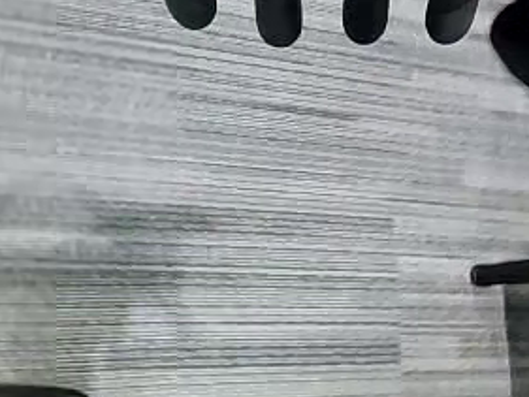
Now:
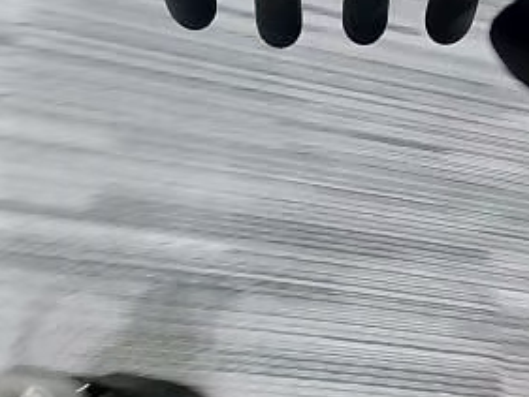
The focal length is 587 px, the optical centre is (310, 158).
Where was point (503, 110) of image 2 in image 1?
[409, 69]
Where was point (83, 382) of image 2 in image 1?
out of view
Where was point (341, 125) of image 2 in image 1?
[235, 97]
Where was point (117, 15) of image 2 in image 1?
out of view
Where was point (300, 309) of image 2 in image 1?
[194, 297]
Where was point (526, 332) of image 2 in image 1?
[425, 298]
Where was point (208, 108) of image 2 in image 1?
[82, 85]
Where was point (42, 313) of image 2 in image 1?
out of view
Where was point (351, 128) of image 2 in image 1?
[245, 100]
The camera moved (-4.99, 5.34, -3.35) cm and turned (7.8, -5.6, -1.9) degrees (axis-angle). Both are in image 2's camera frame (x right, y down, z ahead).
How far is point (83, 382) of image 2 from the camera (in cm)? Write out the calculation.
Match in image 1: out of view, so can't triangulate
Depth ≈ 47.2 cm
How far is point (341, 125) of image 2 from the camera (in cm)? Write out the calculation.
Match in image 1: (235, 97)
Lens distortion: small
Without the rotation = (235, 97) rotated by (-7.8, 5.6, 1.9) degrees = (294, 176)
Shift in y = 176 - 125 = 51 px
Pixels from centre = 176 - 158 = 18 px
Depth = (focal length * move down - pixels from centre * move ahead) / shift = (587 * 5.34 - 18 * (-3.35)) / 51 = (3134.58 - (-60.3)) / 51 = 3194.88 / 51 = 62.6 cm
